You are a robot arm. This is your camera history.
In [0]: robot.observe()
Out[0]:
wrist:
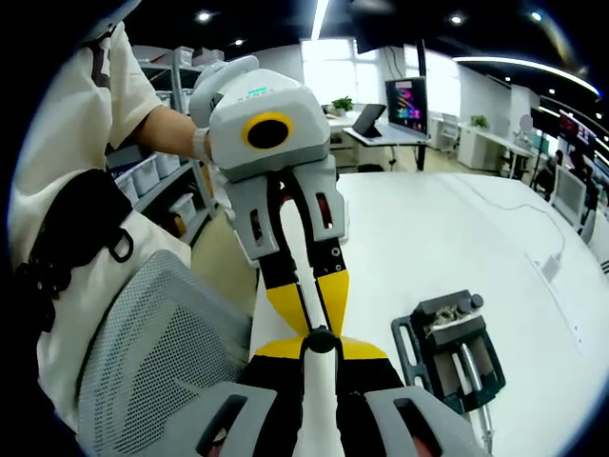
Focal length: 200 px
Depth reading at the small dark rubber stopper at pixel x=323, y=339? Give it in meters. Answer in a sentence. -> The z-distance from the camera to the small dark rubber stopper at pixel x=323, y=339 is 0.11 meters.
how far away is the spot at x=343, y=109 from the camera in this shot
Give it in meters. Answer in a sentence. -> Seen from the camera, the spot at x=343, y=109 lies at a depth of 2.67 meters.
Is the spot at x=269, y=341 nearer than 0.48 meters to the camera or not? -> Yes.
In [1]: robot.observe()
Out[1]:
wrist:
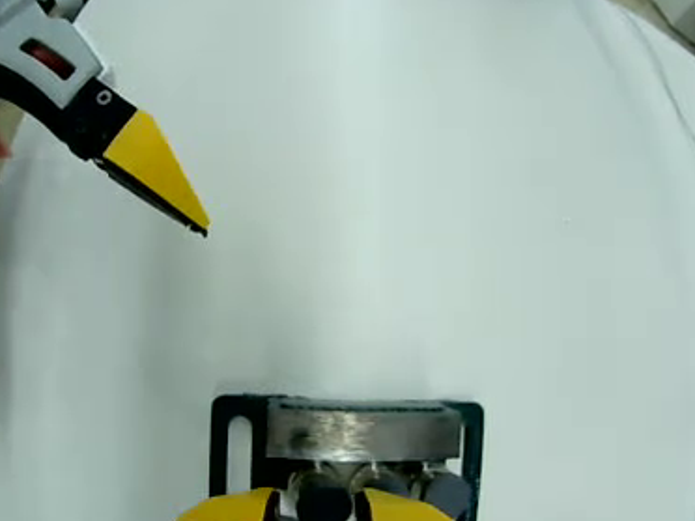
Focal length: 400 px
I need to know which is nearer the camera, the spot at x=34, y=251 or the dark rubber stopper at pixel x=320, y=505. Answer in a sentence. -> Depth-wise, of the spot at x=34, y=251 and the dark rubber stopper at pixel x=320, y=505, the nearer is the dark rubber stopper at pixel x=320, y=505.
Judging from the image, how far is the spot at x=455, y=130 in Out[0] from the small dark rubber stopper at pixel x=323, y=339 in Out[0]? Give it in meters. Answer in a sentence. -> A straight line from the spot at x=455, y=130 in Out[0] to the small dark rubber stopper at pixel x=323, y=339 in Out[0] would be 4.51 meters long.
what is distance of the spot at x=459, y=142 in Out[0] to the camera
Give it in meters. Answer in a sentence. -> Looking through the camera, the spot at x=459, y=142 in Out[0] is about 2.97 meters away.
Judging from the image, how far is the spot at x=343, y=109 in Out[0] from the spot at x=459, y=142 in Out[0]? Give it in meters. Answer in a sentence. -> The spot at x=459, y=142 in Out[0] lies at a distance from the spot at x=343, y=109 in Out[0] of about 2.48 meters.
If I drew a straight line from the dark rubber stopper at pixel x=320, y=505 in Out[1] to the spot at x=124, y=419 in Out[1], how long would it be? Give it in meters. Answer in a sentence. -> The dark rubber stopper at pixel x=320, y=505 in Out[1] and the spot at x=124, y=419 in Out[1] are 0.12 meters apart.
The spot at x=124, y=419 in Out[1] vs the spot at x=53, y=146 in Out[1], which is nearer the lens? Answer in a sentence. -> Checking the spot at x=124, y=419 in Out[1] against the spot at x=53, y=146 in Out[1], the one with less depth is the spot at x=124, y=419 in Out[1].
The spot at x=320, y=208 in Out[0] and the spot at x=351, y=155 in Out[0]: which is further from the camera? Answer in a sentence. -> Looking at the spot at x=320, y=208 in Out[0] and the spot at x=351, y=155 in Out[0], the one further back is the spot at x=351, y=155 in Out[0].
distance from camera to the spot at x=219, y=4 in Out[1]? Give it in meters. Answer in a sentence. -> The estimated depth of the spot at x=219, y=4 in Out[1] from the camera is 0.26 meters.
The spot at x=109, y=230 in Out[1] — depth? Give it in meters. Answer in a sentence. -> From where the picture was taken, the spot at x=109, y=230 in Out[1] is about 0.20 meters away.
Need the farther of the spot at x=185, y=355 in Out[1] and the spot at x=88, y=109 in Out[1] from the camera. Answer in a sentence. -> Measured from the camera, the farther of the spot at x=185, y=355 in Out[1] and the spot at x=88, y=109 in Out[1] is the spot at x=185, y=355 in Out[1].
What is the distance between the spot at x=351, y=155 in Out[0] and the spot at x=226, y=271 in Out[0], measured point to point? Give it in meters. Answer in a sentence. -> distance from the spot at x=351, y=155 in Out[0] to the spot at x=226, y=271 in Out[0] is roughly 2.94 meters
